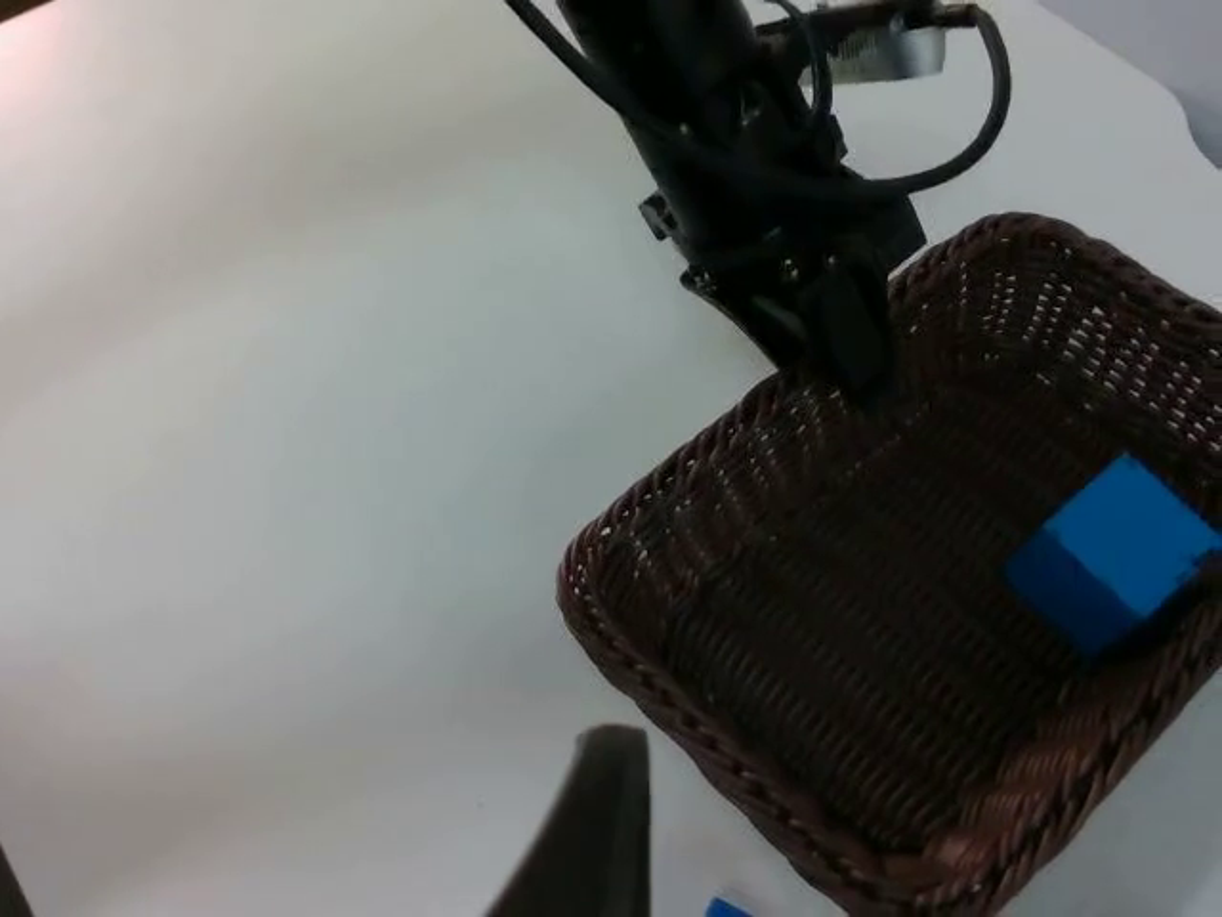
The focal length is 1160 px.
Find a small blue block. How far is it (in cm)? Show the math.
Pixel: (1121, 545)
Opposite edges: (1050, 620), (1176, 494)
Size in the image = sqrt((1176 - 1050)^2 + (620 - 494)^2) = 178 px
Actual size ≈ 6.8 cm
Depth = focal length * actual size / size in the image = 1160 * 6.8 / 178 = 44.3 cm
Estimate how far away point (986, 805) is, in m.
0.43
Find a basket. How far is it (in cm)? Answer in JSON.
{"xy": [795, 597], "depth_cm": 49.0}
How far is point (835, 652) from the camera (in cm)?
47.6
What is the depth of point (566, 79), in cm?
67.6
